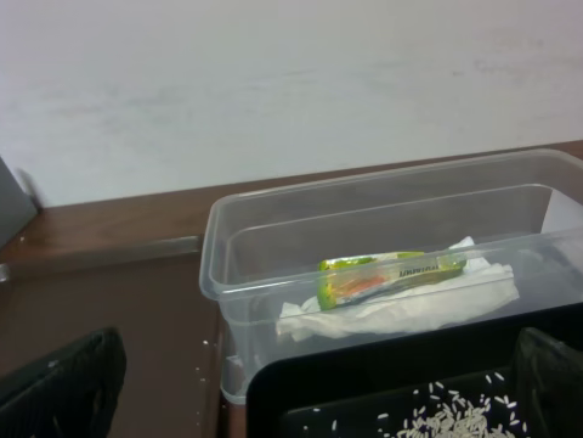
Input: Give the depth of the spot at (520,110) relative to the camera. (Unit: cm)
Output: approximately 59.1 centimetres
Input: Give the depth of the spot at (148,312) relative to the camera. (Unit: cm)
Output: approximately 38.1 centimetres
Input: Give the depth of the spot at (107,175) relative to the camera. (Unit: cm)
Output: approximately 60.6 centimetres
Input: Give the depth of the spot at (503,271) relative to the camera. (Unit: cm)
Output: approximately 25.5 centimetres
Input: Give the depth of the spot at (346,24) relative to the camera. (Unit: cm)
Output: approximately 52.0 centimetres
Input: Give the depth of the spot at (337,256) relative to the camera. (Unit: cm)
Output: approximately 38.1 centimetres
